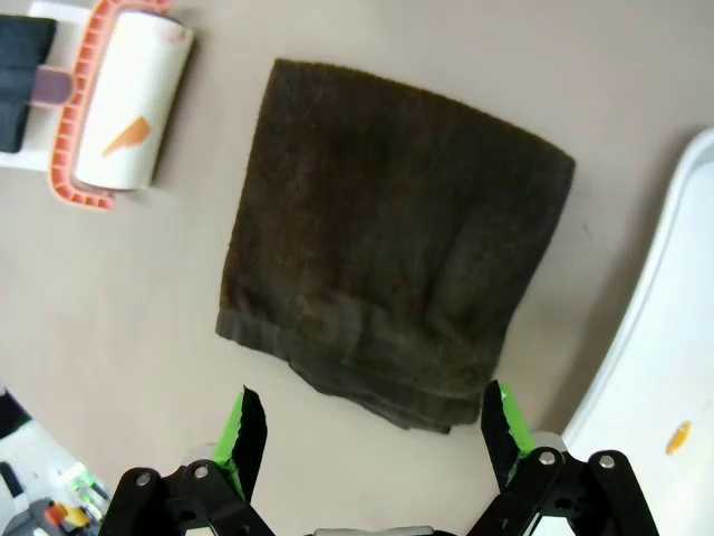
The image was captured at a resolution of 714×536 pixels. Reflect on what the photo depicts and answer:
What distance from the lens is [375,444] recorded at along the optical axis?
22.8 cm

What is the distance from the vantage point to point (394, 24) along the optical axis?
187 mm

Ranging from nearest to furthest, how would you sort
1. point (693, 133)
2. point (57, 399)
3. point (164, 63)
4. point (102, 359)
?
point (693, 133) < point (164, 63) < point (102, 359) < point (57, 399)

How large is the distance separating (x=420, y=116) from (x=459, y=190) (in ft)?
0.129

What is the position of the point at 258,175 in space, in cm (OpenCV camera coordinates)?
(-5.4, -5.4, 21.3)

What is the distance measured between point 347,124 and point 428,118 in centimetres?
4.0

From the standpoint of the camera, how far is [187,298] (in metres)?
0.251

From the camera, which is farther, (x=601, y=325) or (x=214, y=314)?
(x=214, y=314)

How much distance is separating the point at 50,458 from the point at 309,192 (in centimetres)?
61.1

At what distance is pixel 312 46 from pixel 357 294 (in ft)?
0.452

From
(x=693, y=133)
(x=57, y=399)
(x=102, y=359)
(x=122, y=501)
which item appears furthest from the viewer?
(x=57, y=399)

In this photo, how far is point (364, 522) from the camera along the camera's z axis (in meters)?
0.242

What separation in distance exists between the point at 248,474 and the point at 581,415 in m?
0.148

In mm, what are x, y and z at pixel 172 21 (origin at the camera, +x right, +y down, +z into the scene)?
(-105, -143, 183)

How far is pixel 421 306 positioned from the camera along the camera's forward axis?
0.634ft

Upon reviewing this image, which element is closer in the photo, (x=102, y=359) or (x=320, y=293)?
(x=320, y=293)

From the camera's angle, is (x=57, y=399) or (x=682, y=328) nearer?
(x=682, y=328)

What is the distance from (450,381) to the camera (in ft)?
0.644

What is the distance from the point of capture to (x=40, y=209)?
0.292 meters

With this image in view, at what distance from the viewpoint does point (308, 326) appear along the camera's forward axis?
8.28 inches

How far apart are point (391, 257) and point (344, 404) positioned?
0.309ft

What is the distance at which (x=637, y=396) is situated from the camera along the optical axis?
0.176 metres

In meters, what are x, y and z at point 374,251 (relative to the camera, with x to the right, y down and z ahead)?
(0.008, -0.011, 0.196)
